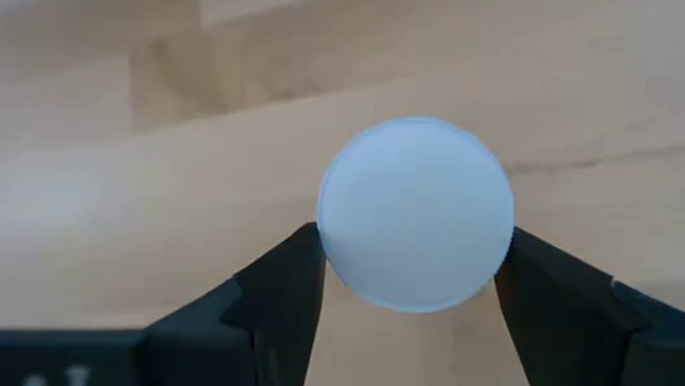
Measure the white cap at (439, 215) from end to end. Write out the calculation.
Real span: about 4.3 cm
Opposite edges: (318, 215), (513, 215)
Apparent span = 513 - 318 = 195 px
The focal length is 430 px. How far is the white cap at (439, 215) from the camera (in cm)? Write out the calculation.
Distance = focal length * real span / apparent span = 430 * 4.3 / 195 = 9.5 cm
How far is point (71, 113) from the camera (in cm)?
24.4
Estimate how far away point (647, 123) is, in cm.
15.7
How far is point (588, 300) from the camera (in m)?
0.07
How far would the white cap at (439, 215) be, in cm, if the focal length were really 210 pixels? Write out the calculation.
Distance = focal length * real span / apparent span = 210 * 4.3 / 195 = 4.6 cm
